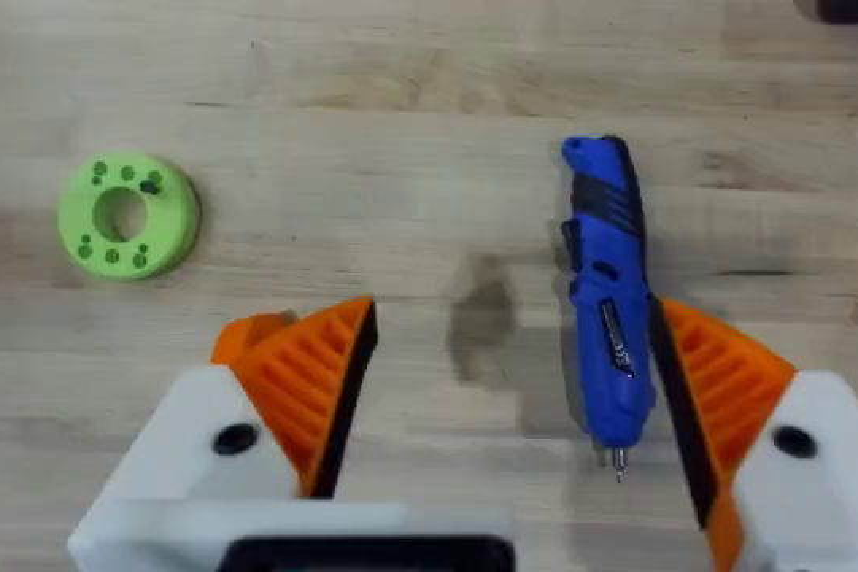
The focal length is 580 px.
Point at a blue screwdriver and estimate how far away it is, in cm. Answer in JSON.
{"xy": [604, 229], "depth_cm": 38.1}
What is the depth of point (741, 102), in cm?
41.9
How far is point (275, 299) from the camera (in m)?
0.42
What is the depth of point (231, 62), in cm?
42.1
